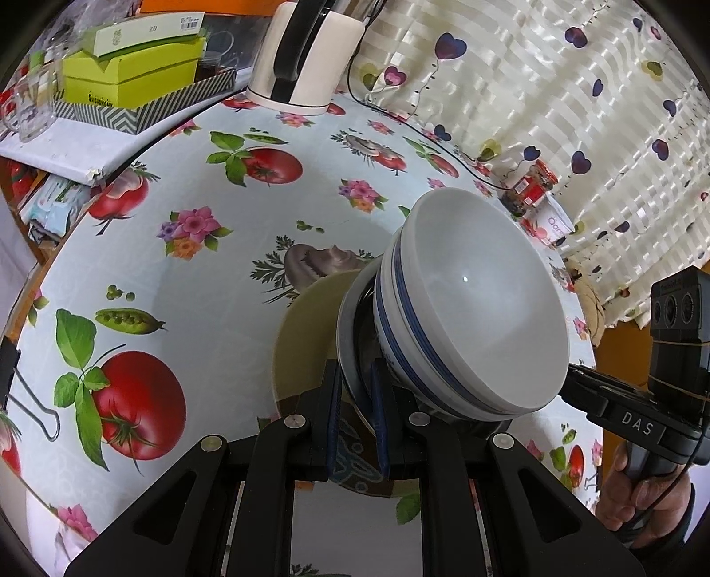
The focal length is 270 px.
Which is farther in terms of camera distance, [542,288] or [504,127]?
[504,127]

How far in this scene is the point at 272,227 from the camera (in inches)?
8.56

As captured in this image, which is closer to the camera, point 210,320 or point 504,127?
point 210,320

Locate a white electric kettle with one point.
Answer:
[306, 58]

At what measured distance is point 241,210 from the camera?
0.212 m

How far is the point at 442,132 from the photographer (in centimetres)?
52.4

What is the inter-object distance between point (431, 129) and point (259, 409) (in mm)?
641

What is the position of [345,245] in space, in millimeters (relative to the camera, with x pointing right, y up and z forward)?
(-6, 47, 240)

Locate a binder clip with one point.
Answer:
(31,413)

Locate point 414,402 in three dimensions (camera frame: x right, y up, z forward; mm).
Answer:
(21, -35, 86)

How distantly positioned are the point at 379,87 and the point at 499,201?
0.365 metres

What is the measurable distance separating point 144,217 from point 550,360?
11.66 inches

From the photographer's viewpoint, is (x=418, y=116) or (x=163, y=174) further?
(x=418, y=116)

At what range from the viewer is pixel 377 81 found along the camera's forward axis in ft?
1.483

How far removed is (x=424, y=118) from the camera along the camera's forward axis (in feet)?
1.654

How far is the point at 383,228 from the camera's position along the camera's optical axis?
0.898 ft

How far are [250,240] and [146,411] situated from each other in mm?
147

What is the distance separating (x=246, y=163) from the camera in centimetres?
24.3

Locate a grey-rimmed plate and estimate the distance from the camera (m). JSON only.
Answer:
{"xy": [349, 329], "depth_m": 0.124}

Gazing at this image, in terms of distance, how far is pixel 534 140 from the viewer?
445mm

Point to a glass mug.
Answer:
(31, 107)

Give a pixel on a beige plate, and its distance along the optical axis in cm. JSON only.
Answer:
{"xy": [306, 337], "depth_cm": 14.5}
